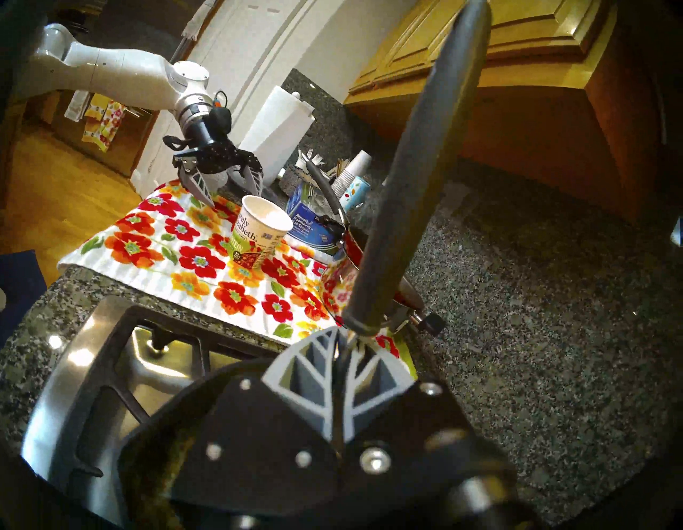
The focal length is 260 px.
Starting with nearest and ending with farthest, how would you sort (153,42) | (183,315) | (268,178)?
1. (183,315)
2. (268,178)
3. (153,42)

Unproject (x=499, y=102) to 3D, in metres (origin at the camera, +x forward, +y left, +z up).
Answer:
(0.370, -0.262, 0.259)

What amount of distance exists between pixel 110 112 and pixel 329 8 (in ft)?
5.787

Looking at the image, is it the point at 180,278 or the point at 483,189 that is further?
the point at 483,189

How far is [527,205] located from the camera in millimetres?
522

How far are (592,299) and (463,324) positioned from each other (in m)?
0.246

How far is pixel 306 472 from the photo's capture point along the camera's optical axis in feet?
0.158

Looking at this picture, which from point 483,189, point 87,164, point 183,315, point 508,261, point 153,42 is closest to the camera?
point 183,315

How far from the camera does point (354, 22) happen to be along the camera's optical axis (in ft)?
3.836

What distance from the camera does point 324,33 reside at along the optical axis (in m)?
1.176

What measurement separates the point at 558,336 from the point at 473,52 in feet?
1.560

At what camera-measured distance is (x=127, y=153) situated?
6.026ft

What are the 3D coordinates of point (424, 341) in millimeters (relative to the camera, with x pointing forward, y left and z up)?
(595, -205, -184)

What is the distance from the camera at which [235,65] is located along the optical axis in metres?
1.398

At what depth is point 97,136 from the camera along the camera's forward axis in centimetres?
165.3

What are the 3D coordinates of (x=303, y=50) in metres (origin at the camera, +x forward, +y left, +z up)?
(1.202, 0.172, 1.086)

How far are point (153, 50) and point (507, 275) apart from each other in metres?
2.621

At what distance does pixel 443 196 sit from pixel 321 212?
0.388 m

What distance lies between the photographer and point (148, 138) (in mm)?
1807

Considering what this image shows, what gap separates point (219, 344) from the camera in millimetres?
239

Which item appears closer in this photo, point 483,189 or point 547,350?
point 547,350

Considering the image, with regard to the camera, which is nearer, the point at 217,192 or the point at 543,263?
the point at 543,263

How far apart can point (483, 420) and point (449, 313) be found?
0.764ft
